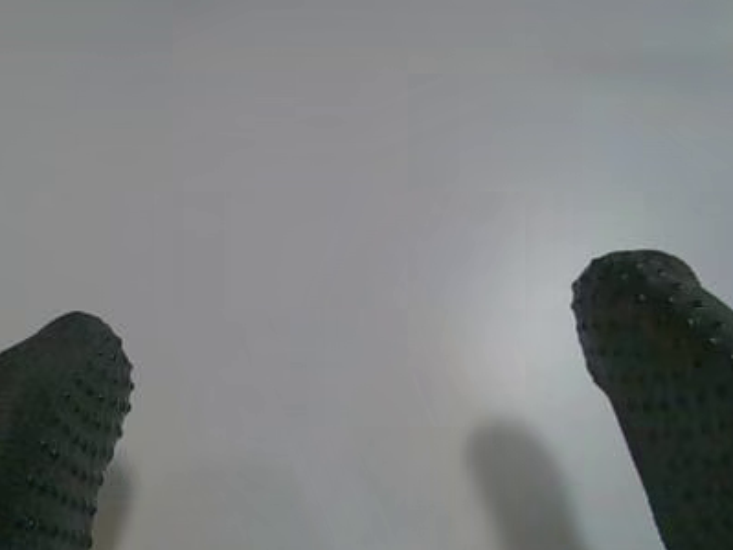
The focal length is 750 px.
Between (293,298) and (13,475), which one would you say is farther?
(293,298)

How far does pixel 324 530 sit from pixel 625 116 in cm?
13.7

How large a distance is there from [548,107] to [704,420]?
13.7 centimetres

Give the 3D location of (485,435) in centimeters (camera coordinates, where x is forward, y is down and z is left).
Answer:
(12.6, 2.6, -1.9)

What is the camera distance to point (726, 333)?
0.255 ft

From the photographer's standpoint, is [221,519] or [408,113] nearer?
[221,519]

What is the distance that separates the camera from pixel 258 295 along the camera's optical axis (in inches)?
5.78

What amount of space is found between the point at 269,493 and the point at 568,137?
0.121 metres

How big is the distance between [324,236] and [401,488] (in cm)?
6.2

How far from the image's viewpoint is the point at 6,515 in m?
0.060

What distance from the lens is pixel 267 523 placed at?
0.370ft

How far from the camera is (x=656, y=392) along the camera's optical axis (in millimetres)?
85

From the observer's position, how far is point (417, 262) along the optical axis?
0.157 m

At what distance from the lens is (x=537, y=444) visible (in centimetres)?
12.5

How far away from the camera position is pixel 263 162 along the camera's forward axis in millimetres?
180

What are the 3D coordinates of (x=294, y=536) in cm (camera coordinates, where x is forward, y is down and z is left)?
(11.2, 3.9, 1.1)

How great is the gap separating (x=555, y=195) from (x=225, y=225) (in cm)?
7.5

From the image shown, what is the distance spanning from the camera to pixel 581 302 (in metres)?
0.101

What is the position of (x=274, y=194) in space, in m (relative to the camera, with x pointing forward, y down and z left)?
(0.172, -0.019, 0.021)

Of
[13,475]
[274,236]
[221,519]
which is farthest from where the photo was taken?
[274,236]

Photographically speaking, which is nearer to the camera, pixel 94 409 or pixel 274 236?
pixel 94 409

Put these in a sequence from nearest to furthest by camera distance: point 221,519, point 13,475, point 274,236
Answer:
1. point 13,475
2. point 221,519
3. point 274,236

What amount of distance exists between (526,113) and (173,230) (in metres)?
0.097
